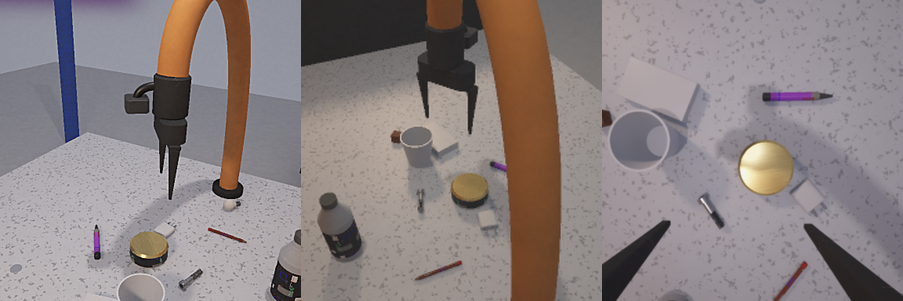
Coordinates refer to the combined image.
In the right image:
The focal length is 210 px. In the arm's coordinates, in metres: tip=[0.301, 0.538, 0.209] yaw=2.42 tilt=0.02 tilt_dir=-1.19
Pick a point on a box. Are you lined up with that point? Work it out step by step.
Box: pixel (658, 89)
Where the gripper would land: (740, 177)
Gap right in the picture ~ -0.132 m
Gap up in the picture ~ 0.137 m
Picture right, in the arm's axes = (cos(yaw), sin(yaw)) = (cos(2.42), sin(2.42)) = (-0.751, 0.661)
Picture up, in the arm's axes = (-sin(yaw), cos(yaw)) = (-0.661, -0.751)
Move = gap right * picture right + gap up * picture up = -0.132 * (-0.751, 0.661) + 0.137 * (-0.661, -0.751) = (0.009, -0.190) m
Goal = tip + move = (0.301, 0.538) + (0.009, -0.190) = (0.310, 0.348) m
Distance to move = sqrt(0.009**2 + (-0.190)**2) = 0.190 m
Lined up (within 0.02 m)? 0.190 >= 0.02, so no
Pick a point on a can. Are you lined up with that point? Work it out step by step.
Can: pixel (765, 167)
Where the gripper would land: (740, 177)
Gap right in the picture ~ 0.037 m
Gap up in the picture ~ 0.020 m
Picture right, in the arm's axes = (cos(yaw), sin(yaw)) = (cos(2.42), sin(2.42)) = (-0.751, 0.661)
Picture up, in the arm's axes = (-sin(yaw), cos(yaw)) = (-0.661, -0.751)
Move = gap right * picture right + gap up * picture up = 0.037 * (-0.751, 0.661) + 0.020 * (-0.661, -0.751) = (-0.041, 0.009) m
Goal = tip + move = (0.301, 0.538) + (-0.041, 0.009) = (0.260, 0.547) m
Distance to move = sqrt((-0.041)**2 + 0.009**2) = 0.042 m
Lined up (within 0.02 m)? 0.042 >= 0.02, so no
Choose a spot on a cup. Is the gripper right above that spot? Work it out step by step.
Cup: pixel (641, 140)
Where the gripper would land: (740, 177)
Gap right in the picture ~ -0.159 m
Gap up in the picture ~ 0.057 m
Picture right, in the arm's axes = (cos(yaw), sin(yaw)) = (cos(2.42), sin(2.42)) = (-0.751, 0.661)
Picture up, in the arm's axes = (-sin(yaw), cos(yaw)) = (-0.661, -0.751)
Move = gap right * picture right + gap up * picture up = -0.159 * (-0.751, 0.661) + 0.057 * (-0.661, -0.751) = (0.082, -0.148) m
Goal = tip + move = (0.301, 0.538) + (0.082, -0.148) = (0.383, 0.390) m
Distance to move = sqrt(0.082**2 + (-0.148)**2) = 0.169 m
Lined up (within 0.02 m)? 0.169 >= 0.02, so no
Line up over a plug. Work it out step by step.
Plug: pixel (807, 196)
Where the gripper would land: (740, 177)
Gap right in the picture ~ 0.107 m
Gap up in the picture ~ -0.026 m
Picture right, in the arm's axes = (cos(yaw), sin(yaw)) = (cos(2.42), sin(2.42)) = (-0.751, 0.661)
Picture up, in the arm's axes = (-sin(yaw), cos(yaw)) = (-0.661, -0.751)
Move = gap right * picture right + gap up * picture up = 0.107 * (-0.751, 0.661) + (-0.026) * (-0.661, -0.751) = (-0.063, 0.090) m
Goal = tip + move = (0.301, 0.538) + (-0.063, 0.090) = (0.238, 0.628) m
Distance to move = sqrt((-0.063)**2 + 0.090**2) = 0.110 m
Lined up before moving (within 0.02 m)? 0.110 >= 0.02, so no
